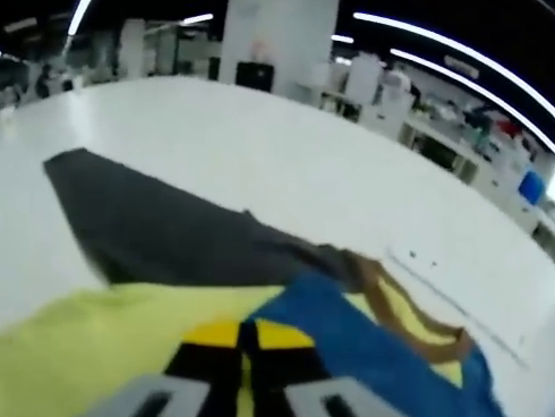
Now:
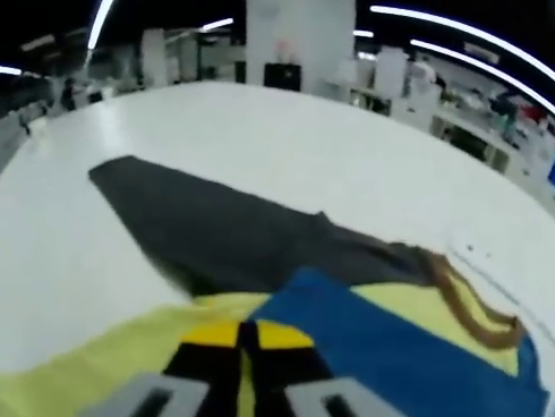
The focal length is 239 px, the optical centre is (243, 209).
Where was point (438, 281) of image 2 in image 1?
[367, 287]
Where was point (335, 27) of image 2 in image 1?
[315, 31]
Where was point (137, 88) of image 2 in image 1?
[111, 79]
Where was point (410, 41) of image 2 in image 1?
[390, 50]
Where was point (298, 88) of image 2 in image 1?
[269, 89]
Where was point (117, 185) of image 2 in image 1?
[66, 177]
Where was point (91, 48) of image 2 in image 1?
[71, 34]
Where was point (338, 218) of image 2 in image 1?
[267, 218]
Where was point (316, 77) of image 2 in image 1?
[288, 79]
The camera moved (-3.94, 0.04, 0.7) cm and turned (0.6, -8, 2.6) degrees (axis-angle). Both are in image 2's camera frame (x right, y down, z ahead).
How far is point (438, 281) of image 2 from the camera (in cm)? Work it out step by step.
In image 1: (367, 287)
Lens distortion: too large to triangulate
Estimated depth ≈ 14.9 cm
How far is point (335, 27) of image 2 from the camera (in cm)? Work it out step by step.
In image 1: (315, 31)
Lens distortion: too large to triangulate
Estimated depth ≈ 205.7 cm
